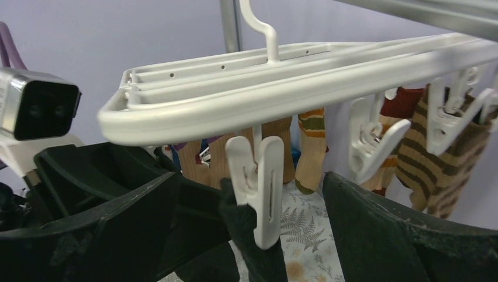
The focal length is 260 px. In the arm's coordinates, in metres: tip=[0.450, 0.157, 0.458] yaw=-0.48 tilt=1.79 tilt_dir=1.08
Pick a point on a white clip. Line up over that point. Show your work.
White clip: at (249, 191)
Going straight down, the gripper lands: below the image
Offset right in the image ~ -0.001 m
Offset up in the image ~ 0.000 m
Image right, in the arm's axes = (cos(yaw), sin(yaw)) = (cos(-0.48), sin(-0.48)) = (0.887, -0.462)
Image up, in the arm's axes = (-sin(yaw), cos(yaw)) = (0.462, 0.887)
Move = offset right * image right + offset up * image up = -0.001 * (0.887, -0.462) + 0.000 * (0.462, 0.887) = (-0.001, 0.000) m
Goal = tip + move = (0.450, 0.157) + (-0.001, 0.000) = (0.449, 0.157) m
Length of the move = sqrt((-0.001)**2 + 0.000**2) = 0.001 m
Lined up before the move (within 0.02 m)? 0.001 < 0.02, so yes
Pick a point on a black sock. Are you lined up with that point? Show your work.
Black sock: at (232, 212)
Going straight down, the gripper lands: below the image
Offset right in the image ~ -0.013 m
Offset up in the image ~ -0.006 m (measured parallel to the ground, though from here the point appears above the landing spot)
Image right, in the arm's axes = (cos(yaw), sin(yaw)) = (cos(-0.48), sin(-0.48)) = (0.887, -0.462)
Image up, in the arm's axes = (-sin(yaw), cos(yaw)) = (0.462, 0.887)
Move = offset right * image right + offset up * image up = -0.013 * (0.887, -0.462) + (-0.006) * (0.462, 0.887) = (-0.014, 0.001) m
Goal = tip + move = (0.450, 0.157) + (-0.014, 0.001) = (0.436, 0.158) m
Length of the move = sqrt((-0.014)**2 + 0.001**2) = 0.014 m
Lined up (within 0.02 m)? 0.014 < 0.02, so yes
